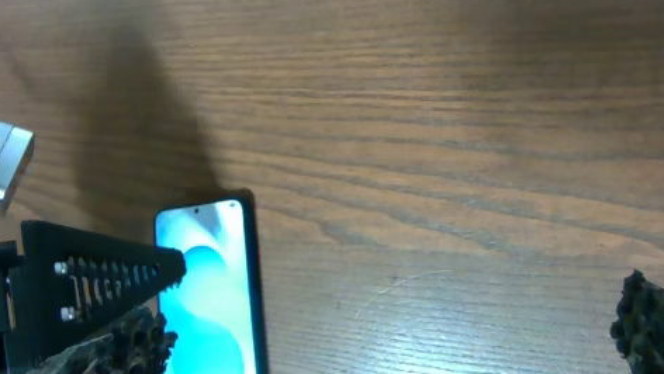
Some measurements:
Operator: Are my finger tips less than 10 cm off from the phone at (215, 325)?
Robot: no
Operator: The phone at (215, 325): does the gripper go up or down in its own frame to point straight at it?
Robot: down
